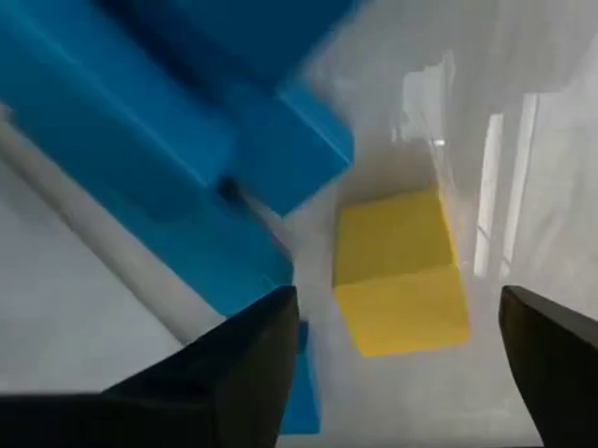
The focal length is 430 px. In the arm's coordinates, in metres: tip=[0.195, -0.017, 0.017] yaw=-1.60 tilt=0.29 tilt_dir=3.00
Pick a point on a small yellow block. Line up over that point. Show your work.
Small yellow block: at (402, 268)
Going straight down, the gripper lands at: (395, 310)
Gap right in the picture ≈ 0.002 m
Gap up in the picture ≈ 0.014 m
Picture right, in the arm's axes = (cos(yaw), sin(yaw)) = (cos(-1.60), sin(-1.60)) = (-0.029, -1.000)
Picture up, in the arm's axes = (-sin(yaw), cos(yaw)) = (1.000, -0.029)
Move = gap right * picture right + gap up * picture up = 0.002 * (-0.029, -1.000) + 0.014 * (1.000, -0.029) = (0.014, -0.002) m
Target = tip + move = (0.195, -0.017) + (0.014, -0.002) = (0.209, -0.019) m
Length of the move = sqrt(0.014^2 + (-0.002)^2) = 0.014 m
Lined up before the move (within 0.02 m)? 0.014 < 0.02, so yes
